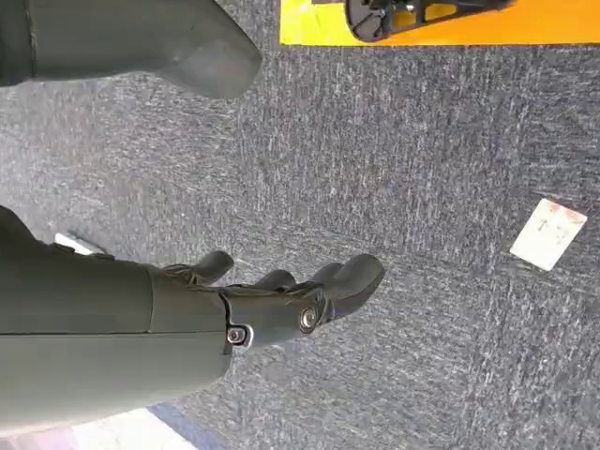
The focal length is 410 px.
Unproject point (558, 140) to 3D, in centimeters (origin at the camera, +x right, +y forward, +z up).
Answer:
(25.8, 42.5, 8.5)

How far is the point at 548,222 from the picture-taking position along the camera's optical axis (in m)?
0.44

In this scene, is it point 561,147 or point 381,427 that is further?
point 381,427

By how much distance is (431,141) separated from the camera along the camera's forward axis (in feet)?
1.60

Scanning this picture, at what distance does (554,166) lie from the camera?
43.0 cm

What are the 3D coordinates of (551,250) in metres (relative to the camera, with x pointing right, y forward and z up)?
(0.263, 0.444, -0.027)

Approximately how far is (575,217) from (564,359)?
0.16m

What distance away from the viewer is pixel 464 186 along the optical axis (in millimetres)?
478

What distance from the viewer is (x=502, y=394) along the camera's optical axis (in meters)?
0.50

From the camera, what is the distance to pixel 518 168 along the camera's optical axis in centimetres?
44.7

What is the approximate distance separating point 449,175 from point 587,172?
0.13 meters

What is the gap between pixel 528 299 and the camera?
1.533ft

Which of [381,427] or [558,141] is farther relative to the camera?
[381,427]

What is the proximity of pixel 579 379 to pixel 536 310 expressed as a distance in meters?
0.08

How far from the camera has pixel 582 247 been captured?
1.408ft

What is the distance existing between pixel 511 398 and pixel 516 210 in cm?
22.8

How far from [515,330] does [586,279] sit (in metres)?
0.09

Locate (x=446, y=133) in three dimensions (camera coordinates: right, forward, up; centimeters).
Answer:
(16.7, 47.8, 10.5)

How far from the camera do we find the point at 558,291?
0.45 meters
